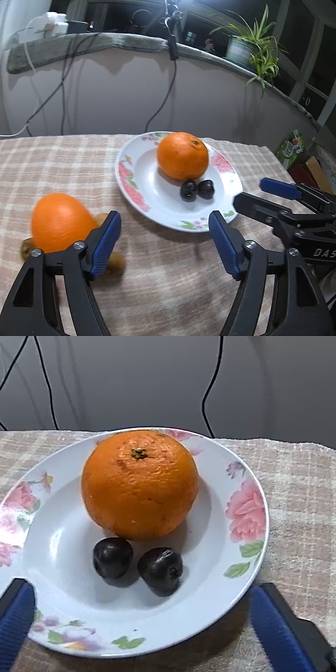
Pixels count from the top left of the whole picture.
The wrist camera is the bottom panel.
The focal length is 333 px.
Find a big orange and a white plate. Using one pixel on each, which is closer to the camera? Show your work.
Big orange: at (139, 484), depth ≈ 18.0 cm
White plate: at (52, 556), depth ≈ 21.6 cm
Depths: 18.0 < 21.6
Answer: big orange
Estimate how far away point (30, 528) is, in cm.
22.4
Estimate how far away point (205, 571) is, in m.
0.181
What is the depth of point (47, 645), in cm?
14.3
